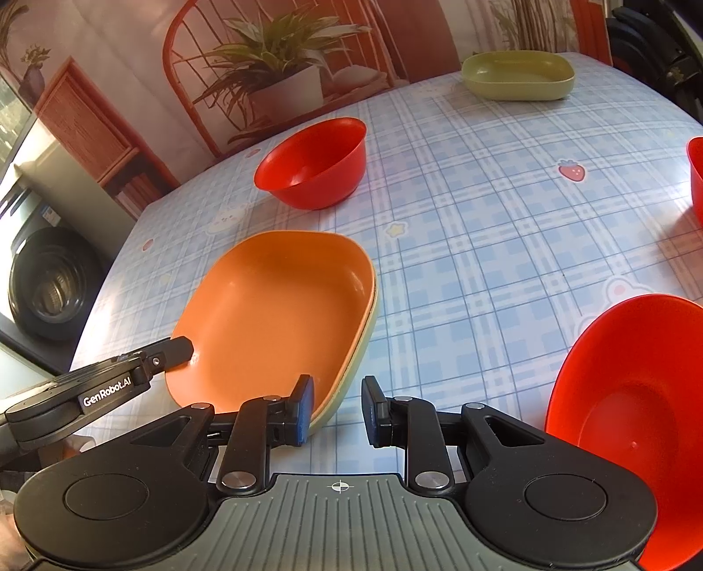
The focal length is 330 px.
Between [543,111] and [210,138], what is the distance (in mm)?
618

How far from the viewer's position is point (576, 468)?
50 mm

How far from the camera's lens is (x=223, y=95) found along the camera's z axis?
517 mm

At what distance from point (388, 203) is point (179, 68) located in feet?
1.757

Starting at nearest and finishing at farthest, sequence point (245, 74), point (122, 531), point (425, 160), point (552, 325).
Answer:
point (122, 531), point (552, 325), point (425, 160), point (245, 74)

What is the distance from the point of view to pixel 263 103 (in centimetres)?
54.5

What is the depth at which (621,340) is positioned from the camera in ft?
0.339

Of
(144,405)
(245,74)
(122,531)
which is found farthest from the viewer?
(245,74)

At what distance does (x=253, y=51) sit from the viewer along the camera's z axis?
45.1 centimetres

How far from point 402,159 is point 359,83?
0.357 meters

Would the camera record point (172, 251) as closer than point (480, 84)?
No

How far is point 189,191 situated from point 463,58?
59.0 cm

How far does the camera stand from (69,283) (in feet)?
3.505

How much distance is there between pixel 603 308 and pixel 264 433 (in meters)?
0.196

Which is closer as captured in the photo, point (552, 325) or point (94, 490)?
point (94, 490)

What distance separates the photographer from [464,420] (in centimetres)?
8.4

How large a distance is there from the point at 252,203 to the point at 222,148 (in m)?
0.350

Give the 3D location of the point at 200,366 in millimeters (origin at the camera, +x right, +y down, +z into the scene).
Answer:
(-88, 37, 192)

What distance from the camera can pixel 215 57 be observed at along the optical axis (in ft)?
1.466

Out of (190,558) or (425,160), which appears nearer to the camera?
(190,558)

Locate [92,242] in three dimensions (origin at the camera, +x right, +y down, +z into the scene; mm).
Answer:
(-1163, -301, 1199)

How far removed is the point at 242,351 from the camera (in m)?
0.195

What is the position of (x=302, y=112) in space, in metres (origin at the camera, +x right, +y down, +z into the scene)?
(-0.074, -0.386, 0.568)
